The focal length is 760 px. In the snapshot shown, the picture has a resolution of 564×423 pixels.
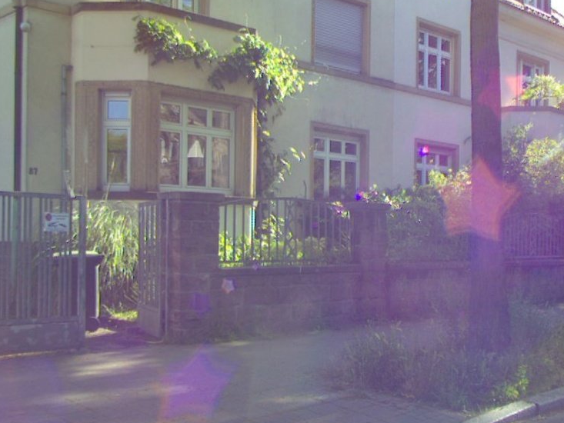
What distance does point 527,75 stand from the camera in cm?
2492

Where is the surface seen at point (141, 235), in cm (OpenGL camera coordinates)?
(-189, -32, -1030)

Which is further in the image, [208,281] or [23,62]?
[23,62]

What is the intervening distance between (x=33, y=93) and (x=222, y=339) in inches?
249

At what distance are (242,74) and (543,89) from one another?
1244 cm

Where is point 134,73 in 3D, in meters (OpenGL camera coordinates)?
(-2.57, 2.31, -13.38)

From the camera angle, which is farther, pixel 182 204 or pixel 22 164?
pixel 22 164

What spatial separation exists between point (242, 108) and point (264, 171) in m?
2.30

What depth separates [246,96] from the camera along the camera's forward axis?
14895mm

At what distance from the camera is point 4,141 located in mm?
13796

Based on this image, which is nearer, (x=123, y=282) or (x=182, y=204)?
(x=182, y=204)

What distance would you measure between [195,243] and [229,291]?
81cm

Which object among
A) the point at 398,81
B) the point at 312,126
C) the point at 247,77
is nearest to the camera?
the point at 247,77

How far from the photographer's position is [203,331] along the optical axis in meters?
9.39

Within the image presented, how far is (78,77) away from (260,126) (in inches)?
175

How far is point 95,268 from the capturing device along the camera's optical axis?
34.5 ft

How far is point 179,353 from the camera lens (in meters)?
8.29

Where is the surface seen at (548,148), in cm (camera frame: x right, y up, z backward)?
(802, 181, -2308)

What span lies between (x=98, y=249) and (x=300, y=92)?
8.05 meters

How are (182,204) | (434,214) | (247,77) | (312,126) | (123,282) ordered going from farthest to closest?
(312,126), (247,77), (434,214), (123,282), (182,204)

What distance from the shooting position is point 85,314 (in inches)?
335

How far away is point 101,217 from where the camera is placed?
12.5 metres

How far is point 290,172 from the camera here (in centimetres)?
1739
